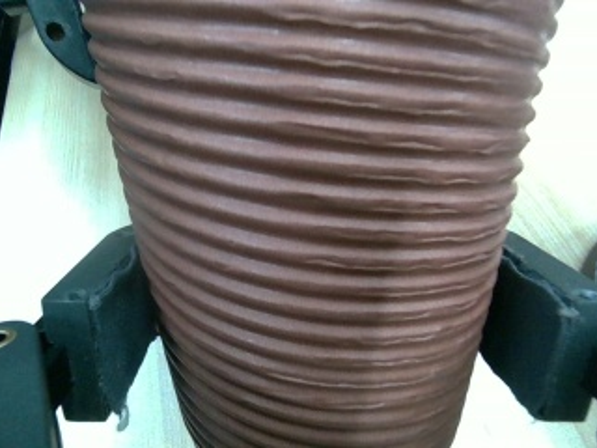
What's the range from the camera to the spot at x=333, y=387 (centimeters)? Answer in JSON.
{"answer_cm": 6.2}
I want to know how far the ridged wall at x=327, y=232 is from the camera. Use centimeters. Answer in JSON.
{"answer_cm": 5.3}
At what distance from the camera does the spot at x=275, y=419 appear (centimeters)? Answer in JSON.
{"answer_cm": 6.5}
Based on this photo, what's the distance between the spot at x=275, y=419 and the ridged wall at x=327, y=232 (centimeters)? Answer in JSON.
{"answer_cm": 3.4}
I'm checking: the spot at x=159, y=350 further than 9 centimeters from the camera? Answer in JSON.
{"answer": true}
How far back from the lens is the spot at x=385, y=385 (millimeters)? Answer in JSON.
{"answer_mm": 64}
